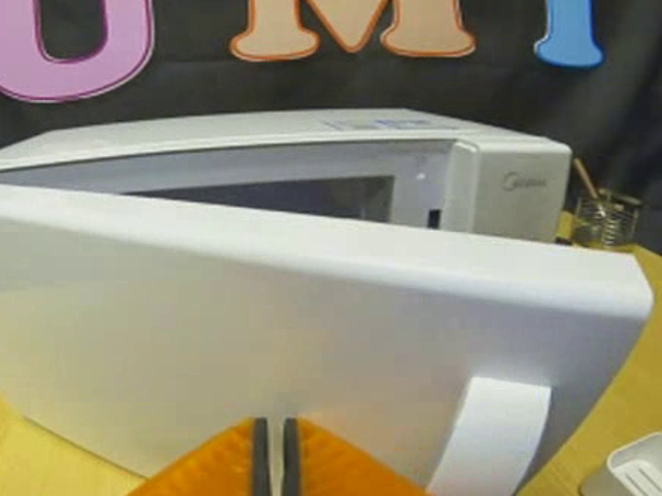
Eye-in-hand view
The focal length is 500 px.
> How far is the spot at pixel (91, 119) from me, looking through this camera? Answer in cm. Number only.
59.1
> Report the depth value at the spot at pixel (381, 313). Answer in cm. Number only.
11.8
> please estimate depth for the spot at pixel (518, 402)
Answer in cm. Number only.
11.5
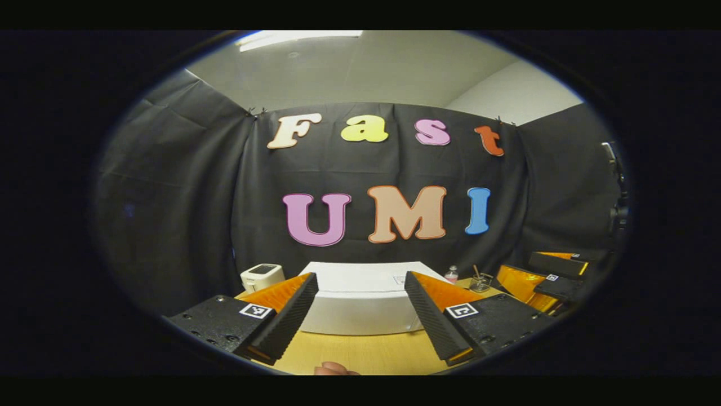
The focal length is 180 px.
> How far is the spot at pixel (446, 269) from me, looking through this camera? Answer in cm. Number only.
75.1
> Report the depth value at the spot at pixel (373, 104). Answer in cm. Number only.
77.6
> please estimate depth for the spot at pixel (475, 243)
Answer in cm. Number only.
75.1
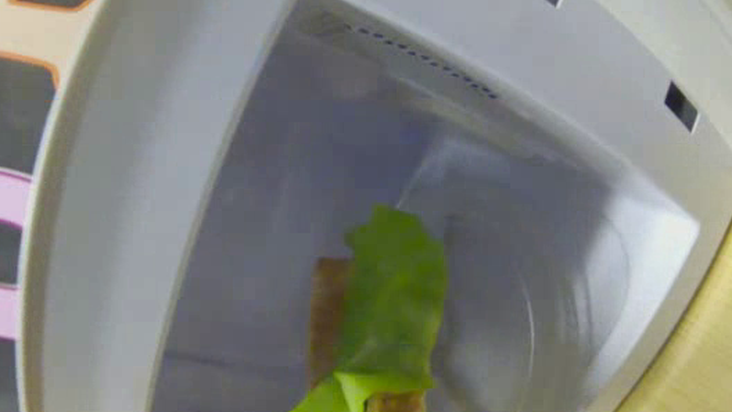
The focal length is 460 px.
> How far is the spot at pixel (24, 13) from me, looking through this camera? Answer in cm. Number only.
31.7
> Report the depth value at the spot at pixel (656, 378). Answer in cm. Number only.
16.8
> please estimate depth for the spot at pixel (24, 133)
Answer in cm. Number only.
37.4
